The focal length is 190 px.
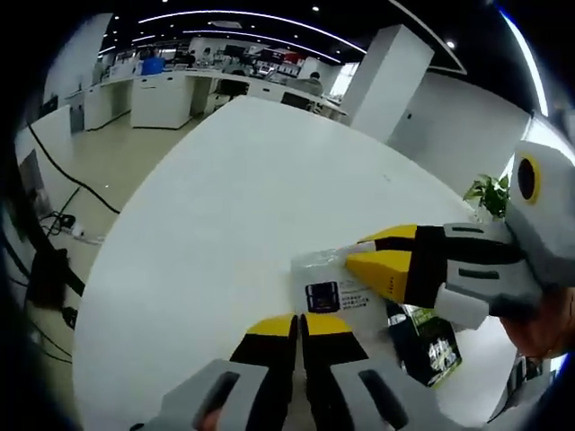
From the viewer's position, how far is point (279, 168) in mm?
259

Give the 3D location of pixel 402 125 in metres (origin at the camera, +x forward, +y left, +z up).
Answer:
(2.583, -1.867, 1.779)

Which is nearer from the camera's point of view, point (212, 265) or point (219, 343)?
point (219, 343)

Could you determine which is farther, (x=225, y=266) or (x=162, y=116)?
(x=162, y=116)

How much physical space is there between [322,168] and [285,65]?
4.903 meters

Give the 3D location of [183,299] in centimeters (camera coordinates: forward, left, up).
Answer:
(10.1, 7.2, -4.7)

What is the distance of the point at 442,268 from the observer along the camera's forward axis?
0.076 metres

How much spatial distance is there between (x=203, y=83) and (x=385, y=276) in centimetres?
297.3

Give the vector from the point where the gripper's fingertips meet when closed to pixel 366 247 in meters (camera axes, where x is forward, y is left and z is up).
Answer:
(0.004, -0.052, 0.036)

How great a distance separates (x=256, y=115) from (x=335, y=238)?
428mm

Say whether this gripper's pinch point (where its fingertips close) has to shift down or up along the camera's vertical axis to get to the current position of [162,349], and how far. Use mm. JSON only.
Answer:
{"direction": "down", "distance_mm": 21}

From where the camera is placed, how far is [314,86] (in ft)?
8.456

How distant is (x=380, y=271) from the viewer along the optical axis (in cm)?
10.4

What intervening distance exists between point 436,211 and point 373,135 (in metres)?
2.342

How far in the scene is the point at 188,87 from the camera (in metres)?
1.526

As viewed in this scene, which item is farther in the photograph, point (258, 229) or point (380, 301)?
point (258, 229)

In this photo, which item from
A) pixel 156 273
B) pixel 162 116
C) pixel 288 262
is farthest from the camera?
pixel 162 116

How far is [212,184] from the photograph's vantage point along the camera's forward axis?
18.7 centimetres

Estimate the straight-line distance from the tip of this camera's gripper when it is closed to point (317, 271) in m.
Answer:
0.027

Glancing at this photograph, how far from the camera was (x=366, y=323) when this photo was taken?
4.69 inches

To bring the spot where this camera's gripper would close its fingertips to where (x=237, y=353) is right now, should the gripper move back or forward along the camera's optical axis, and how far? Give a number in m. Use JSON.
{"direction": "back", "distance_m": 0.057}

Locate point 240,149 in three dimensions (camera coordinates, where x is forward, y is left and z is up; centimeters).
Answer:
(26.4, 8.5, 11.8)

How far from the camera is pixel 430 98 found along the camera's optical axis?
1.955m

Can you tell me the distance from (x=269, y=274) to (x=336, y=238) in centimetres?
8.6

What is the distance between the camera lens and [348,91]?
2273mm

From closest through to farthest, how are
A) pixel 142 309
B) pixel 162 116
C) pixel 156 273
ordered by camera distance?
pixel 142 309
pixel 156 273
pixel 162 116

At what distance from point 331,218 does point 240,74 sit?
3247 mm
